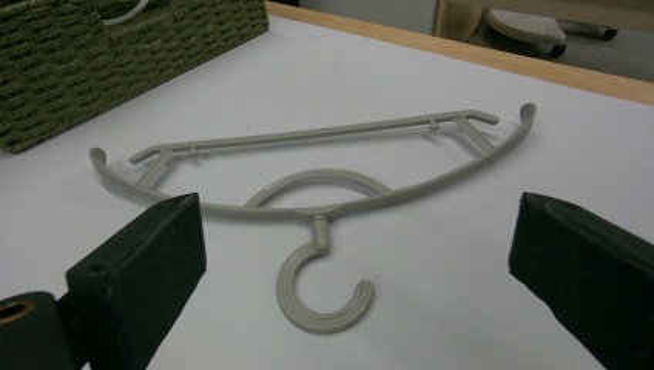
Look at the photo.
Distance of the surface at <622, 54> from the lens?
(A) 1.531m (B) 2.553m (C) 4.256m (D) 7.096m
A
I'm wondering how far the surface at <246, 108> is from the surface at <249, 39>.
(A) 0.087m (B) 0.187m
B
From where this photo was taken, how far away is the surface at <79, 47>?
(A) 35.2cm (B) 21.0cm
A
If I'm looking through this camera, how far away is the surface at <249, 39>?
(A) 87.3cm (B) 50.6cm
B
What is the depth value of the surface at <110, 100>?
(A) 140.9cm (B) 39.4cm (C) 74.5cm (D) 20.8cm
B
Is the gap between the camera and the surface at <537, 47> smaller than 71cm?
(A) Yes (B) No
B
